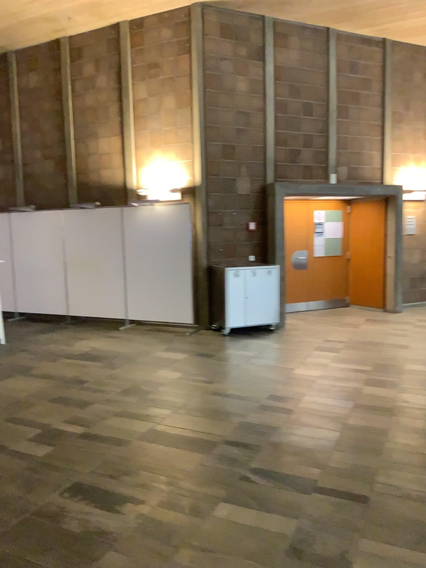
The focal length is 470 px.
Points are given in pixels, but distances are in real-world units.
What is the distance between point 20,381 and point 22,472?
6.70 feet

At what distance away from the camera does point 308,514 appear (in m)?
2.50

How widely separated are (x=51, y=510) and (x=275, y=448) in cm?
148

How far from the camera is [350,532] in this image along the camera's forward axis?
2.35 meters

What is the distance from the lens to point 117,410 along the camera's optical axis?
159 inches

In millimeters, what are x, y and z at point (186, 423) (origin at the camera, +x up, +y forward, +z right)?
(-1109, 3721, -216)

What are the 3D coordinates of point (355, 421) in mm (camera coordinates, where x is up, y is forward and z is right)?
(-1081, 3684, 1095)

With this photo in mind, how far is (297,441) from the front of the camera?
3369 millimetres

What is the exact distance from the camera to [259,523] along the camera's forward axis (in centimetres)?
244

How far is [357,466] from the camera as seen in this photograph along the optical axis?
3.00 metres

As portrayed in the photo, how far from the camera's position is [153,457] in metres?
3.18

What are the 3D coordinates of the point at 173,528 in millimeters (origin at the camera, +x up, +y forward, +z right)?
(-1250, 2414, -208)

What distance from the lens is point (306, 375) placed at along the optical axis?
4883 millimetres

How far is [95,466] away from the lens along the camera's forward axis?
3078 millimetres

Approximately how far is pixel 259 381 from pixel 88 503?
2.38 metres
